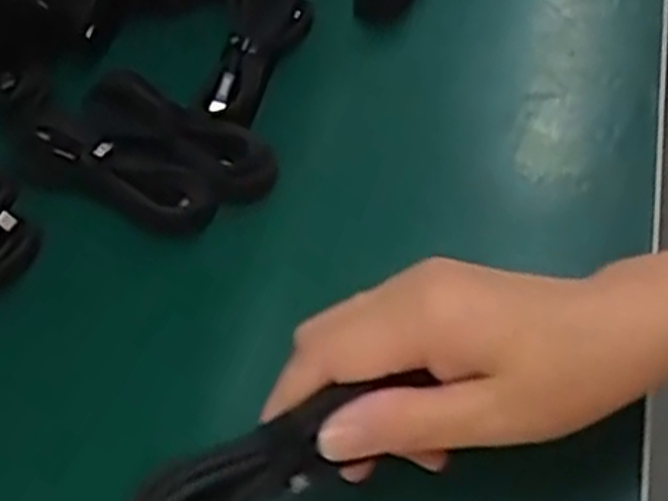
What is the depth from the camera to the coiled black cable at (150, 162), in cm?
45.0
